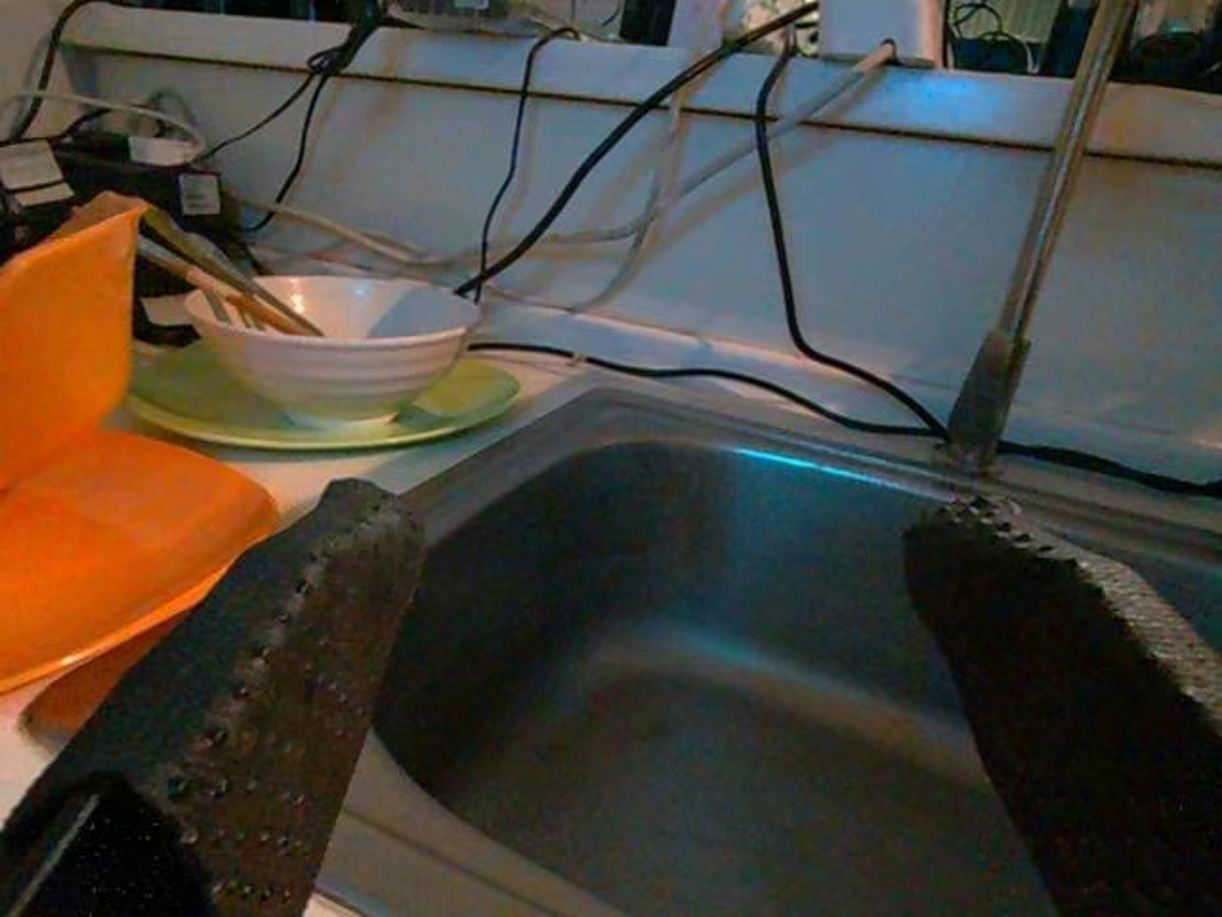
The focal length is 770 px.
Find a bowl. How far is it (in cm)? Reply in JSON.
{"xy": [388, 362], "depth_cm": 39.1}
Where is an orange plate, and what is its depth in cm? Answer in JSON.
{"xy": [125, 530], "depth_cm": 29.2}
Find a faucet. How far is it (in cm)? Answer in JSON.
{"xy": [986, 396], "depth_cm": 44.7}
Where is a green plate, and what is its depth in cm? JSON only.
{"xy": [184, 392], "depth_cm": 43.9}
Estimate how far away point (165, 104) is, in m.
0.738
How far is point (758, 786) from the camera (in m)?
0.450
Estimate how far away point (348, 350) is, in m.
0.375
